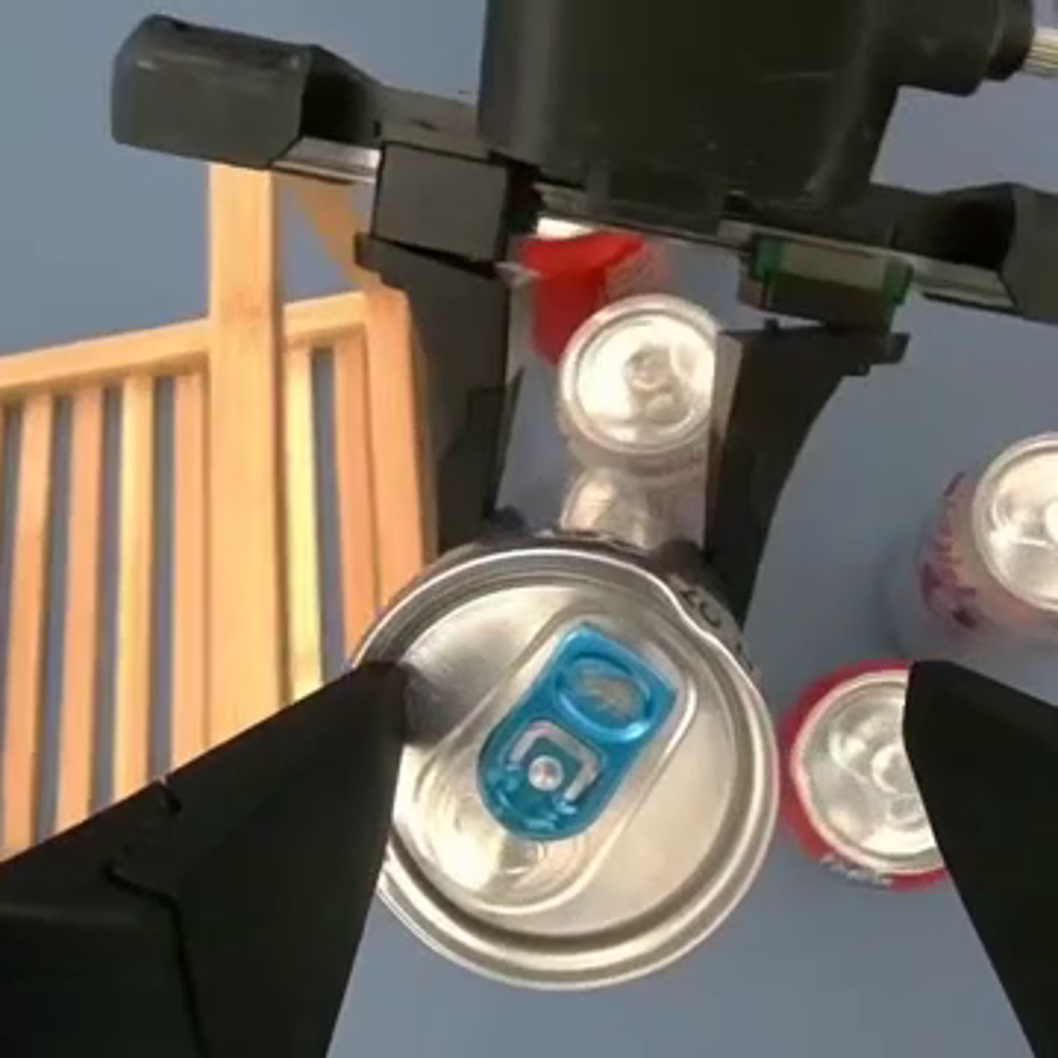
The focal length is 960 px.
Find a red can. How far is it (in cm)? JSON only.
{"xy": [595, 265], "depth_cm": 35.0}
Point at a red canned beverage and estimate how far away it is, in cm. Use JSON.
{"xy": [856, 821], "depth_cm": 26.6}
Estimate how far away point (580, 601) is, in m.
0.127
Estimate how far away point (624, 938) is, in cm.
12.8
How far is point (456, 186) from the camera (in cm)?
17.5
